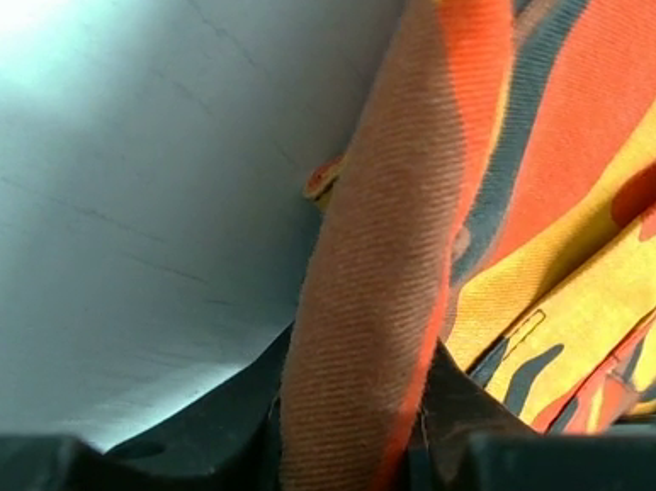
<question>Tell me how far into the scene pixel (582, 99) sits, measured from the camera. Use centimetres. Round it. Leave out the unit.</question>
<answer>13</answer>
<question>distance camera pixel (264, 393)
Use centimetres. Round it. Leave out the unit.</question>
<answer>10</answer>
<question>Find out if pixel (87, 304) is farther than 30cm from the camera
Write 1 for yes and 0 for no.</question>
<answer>0</answer>
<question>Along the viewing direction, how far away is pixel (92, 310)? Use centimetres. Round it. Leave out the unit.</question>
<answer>11</answer>
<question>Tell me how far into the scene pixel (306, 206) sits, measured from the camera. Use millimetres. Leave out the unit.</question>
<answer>132</answer>
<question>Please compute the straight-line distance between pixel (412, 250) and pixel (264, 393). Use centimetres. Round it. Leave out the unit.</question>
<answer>3</answer>
